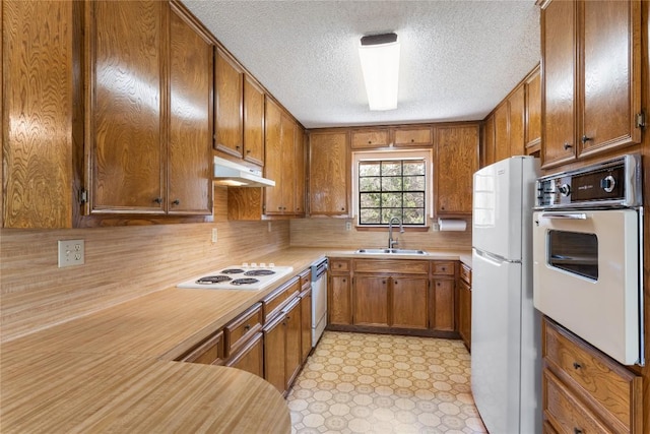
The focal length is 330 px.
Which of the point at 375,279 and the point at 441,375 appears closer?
the point at 441,375

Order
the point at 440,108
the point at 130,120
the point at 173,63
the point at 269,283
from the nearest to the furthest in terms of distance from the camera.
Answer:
the point at 130,120 → the point at 173,63 → the point at 269,283 → the point at 440,108

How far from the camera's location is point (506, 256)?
174 centimetres

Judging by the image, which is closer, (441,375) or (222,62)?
(222,62)

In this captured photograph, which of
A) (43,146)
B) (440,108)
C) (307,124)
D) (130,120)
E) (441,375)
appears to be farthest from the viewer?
(307,124)

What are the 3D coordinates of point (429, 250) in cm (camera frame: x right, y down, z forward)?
(125, 40, 397)

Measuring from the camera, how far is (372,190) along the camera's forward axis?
13.8ft

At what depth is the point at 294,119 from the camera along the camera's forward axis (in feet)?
12.0

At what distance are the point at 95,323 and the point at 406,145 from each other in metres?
3.37

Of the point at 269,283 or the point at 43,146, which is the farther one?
the point at 269,283

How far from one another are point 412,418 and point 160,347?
1750 millimetres

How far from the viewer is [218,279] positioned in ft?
6.97

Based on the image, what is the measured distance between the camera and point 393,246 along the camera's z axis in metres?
4.05

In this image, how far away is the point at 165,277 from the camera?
1.98 meters

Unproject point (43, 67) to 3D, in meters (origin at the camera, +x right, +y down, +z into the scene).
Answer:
(-0.93, -0.49, 1.09)

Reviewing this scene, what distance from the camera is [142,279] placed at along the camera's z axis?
180cm

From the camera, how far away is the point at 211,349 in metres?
1.36

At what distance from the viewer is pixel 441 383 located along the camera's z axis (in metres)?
2.56

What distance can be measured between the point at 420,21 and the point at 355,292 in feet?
8.71

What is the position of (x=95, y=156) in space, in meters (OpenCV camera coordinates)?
(-0.79, -0.21, 1.14)

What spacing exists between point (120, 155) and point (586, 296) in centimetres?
176

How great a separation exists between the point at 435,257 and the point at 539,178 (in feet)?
6.53

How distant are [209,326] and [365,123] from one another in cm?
310
